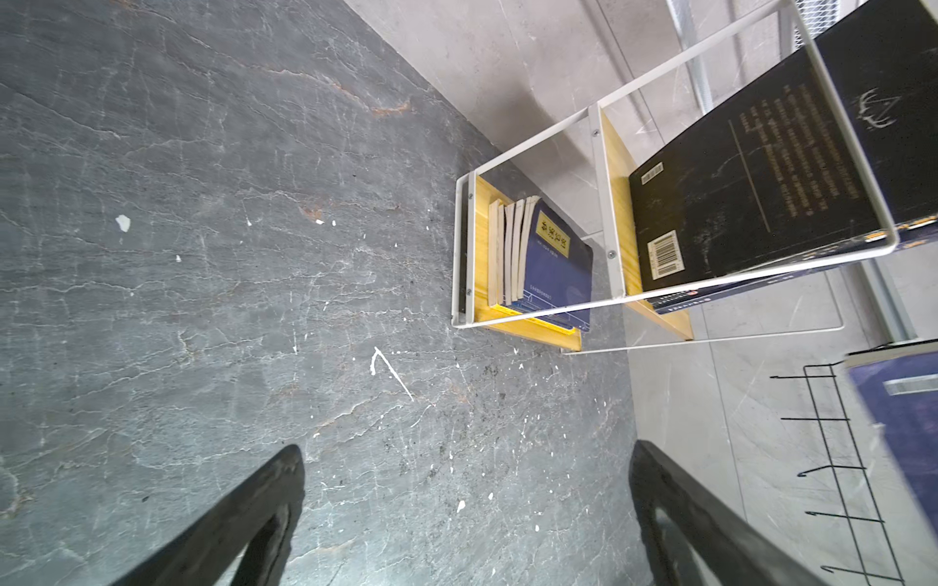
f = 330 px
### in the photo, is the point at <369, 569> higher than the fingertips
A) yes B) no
B)

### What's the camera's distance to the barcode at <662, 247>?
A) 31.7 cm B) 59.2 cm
A)

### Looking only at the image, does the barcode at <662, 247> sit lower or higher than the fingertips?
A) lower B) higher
B)

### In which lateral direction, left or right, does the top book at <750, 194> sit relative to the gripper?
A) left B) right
B)

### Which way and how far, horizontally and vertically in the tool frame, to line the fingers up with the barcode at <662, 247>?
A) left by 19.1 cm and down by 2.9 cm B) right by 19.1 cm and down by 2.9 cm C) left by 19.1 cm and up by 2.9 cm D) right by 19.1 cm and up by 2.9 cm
B)

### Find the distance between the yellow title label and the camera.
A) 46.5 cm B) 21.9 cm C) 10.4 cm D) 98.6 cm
A)

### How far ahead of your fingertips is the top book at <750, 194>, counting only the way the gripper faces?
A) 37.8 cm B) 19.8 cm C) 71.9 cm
B)

